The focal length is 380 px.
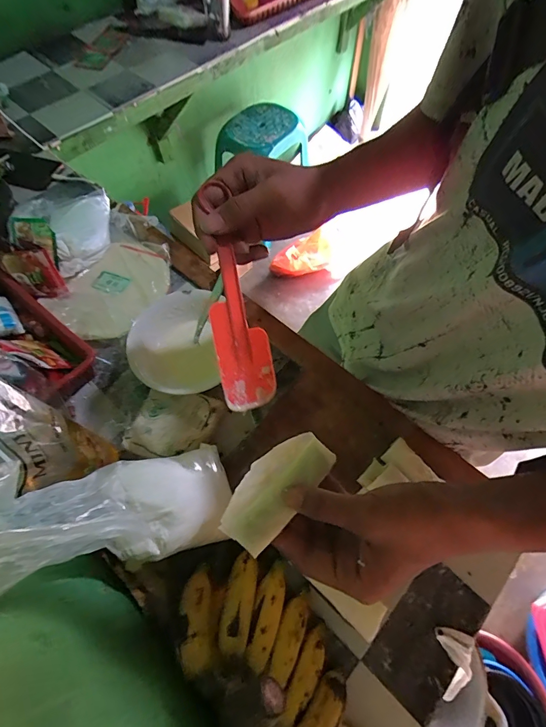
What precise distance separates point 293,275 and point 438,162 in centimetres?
128.6

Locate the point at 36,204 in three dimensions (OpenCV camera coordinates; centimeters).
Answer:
(-42.3, -28.5, 67.1)

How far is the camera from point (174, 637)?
386 millimetres

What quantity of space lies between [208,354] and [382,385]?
23.6 cm

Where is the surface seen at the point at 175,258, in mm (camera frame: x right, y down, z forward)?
(-161, -174, 623)

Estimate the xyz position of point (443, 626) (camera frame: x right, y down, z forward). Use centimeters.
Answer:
(18.1, 27.9, 39.8)

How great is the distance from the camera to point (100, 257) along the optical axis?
24.75 inches

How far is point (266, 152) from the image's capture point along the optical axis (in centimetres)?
138.7

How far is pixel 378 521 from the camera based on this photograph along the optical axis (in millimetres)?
252

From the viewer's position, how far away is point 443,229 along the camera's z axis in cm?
33.4

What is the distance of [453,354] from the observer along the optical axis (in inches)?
13.87

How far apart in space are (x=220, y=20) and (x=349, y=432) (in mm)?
1109

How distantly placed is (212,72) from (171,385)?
0.980 m

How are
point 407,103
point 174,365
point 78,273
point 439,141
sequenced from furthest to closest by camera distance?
point 407,103
point 78,273
point 174,365
point 439,141

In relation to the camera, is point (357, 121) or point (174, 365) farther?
point (357, 121)

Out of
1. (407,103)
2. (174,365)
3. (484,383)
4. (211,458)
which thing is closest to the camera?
(484,383)

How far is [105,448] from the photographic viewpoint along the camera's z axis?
0.434 metres

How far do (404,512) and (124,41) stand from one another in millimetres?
1353

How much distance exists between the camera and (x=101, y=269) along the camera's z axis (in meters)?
0.618

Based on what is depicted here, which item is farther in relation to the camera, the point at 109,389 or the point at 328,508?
the point at 109,389

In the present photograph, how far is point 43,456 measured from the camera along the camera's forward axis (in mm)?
318

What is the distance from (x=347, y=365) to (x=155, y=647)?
0.420 metres

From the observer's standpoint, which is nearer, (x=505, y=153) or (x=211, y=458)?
(x=505, y=153)
